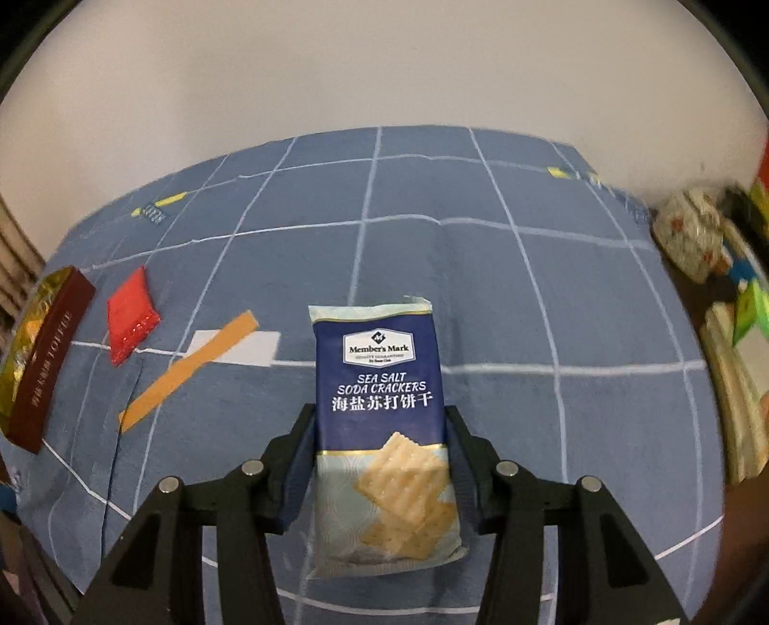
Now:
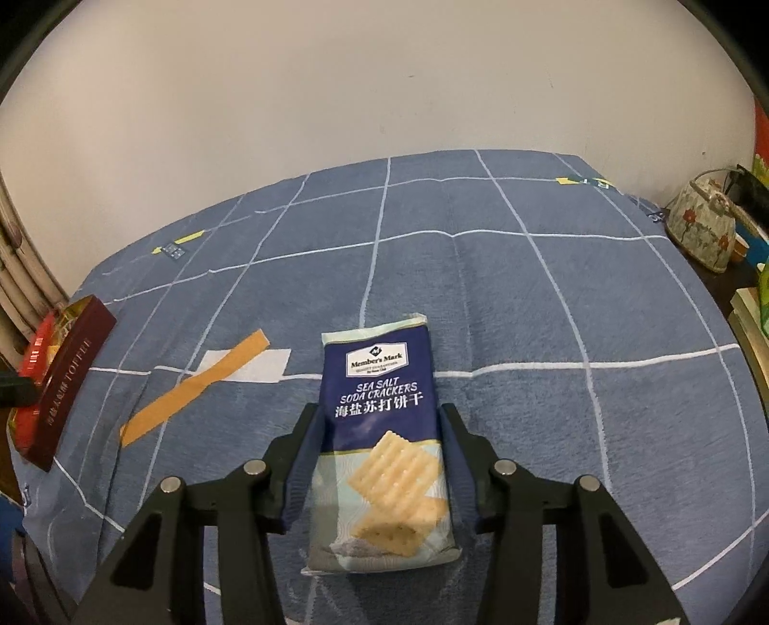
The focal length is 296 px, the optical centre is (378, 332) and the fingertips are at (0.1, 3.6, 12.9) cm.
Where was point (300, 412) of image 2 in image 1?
[296, 411]
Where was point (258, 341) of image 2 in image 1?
[247, 322]
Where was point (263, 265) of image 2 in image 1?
[248, 237]
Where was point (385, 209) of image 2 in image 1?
[373, 186]
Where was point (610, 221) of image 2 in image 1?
[597, 221]
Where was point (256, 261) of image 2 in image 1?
[240, 232]
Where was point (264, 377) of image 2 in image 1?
[255, 360]
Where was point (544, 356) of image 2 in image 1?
[519, 357]
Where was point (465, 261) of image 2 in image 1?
[450, 251]
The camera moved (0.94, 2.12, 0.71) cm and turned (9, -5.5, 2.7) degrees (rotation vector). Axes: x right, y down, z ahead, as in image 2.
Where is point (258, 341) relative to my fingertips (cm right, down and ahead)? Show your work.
Match in image 1: (247, 322)
Lens distortion: small
Without the rotation = (247, 322) rotated by (-9, 5.5, -2.7) degrees = (280, 374)
Parallax in y = 374 − 341 = 33 px
Pixels from centre = 374 − 332 = 42 px
Depth = (focal length × move down − pixels from centre × move ahead) ÷ parallax = (296 × 2.12 − 42 × 0.71) ÷ 33 = (627.52 − 29.82) ÷ 33 = 597.7 ÷ 33 = 18.1 cm
Right of the camera ≈ -7.8 cm
Down from the camera ≈ 0.6 cm
Offset = (right, down, depth) − fingertips = (-7.8, 0.6, 18.1) − (0.1, 3.6, 12.9) = (-7.9, -3.0, 5.2) cm
Between the fingers? no
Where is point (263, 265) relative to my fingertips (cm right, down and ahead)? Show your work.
Match in image 1: (248, 237)
Lens distortion: too large to triangulate
Estimated depth ≈ 25.2 cm
Right of the camera ≈ -10.5 cm
Down from the camera ≈ -6.1 cm
Offset = (right, down, depth) − fingertips = (-10.5, -6.1, 25.2) − (0.1, 3.6, 12.9) = (-10.6, -9.7, 12.3) cm
Between the fingers? no
